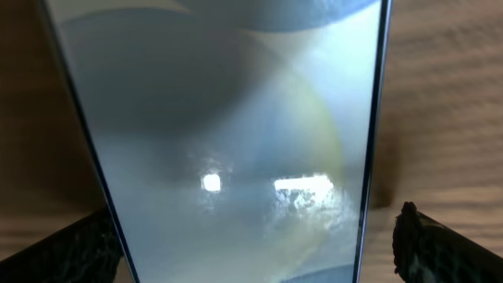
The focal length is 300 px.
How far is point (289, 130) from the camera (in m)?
0.080
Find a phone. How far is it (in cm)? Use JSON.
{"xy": [221, 43], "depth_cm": 6.9}
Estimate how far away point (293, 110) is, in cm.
7.7
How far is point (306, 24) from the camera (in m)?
0.069
